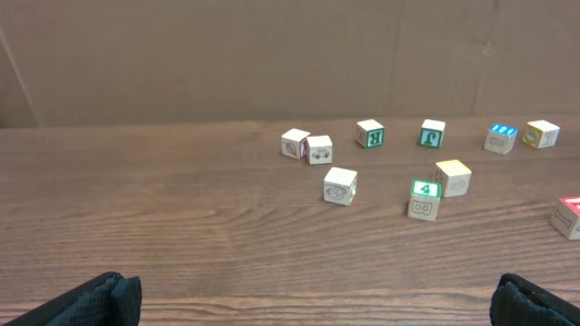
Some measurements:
If you rotated this photo by 180 degrees, would the red-faced cube at (579, 217) be the lower of the two, compared with the teal-faced cube at (433, 127)?
No.

If this photo were flipped left-to-right, would the red-faced cube at (579, 217) be to the left or right of the pale cream cube at (340, 177)?
Left.

Does the teal-faced cube at (433, 127) appear somewhere other than left of the photo's centre?
Yes.

To grab the teal-faced cube at (433, 127) from the side while staying clear of the pale cream cube at (340, 177), approach from its right or left side, camera's view?
Right.

